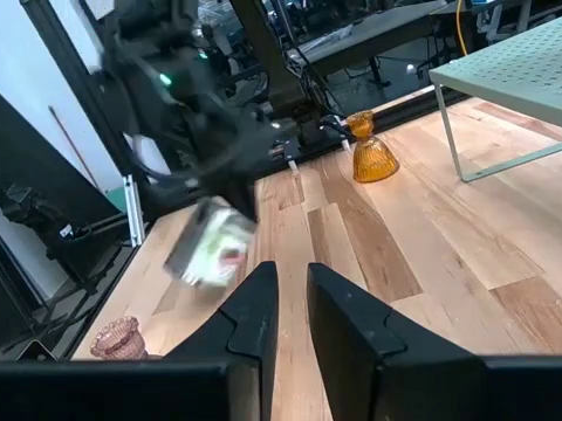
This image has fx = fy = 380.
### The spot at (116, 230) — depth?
It's roughly 83.0 centimeters from the lens.

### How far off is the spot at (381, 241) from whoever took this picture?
42.1 centimeters from the camera.

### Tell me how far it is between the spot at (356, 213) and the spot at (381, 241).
My estimate is 8.2 centimeters.

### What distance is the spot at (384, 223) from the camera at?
Maybe 44.8 centimeters.

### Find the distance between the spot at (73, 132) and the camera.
The depth is 321.8 centimeters.

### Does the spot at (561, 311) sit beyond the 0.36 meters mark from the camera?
no

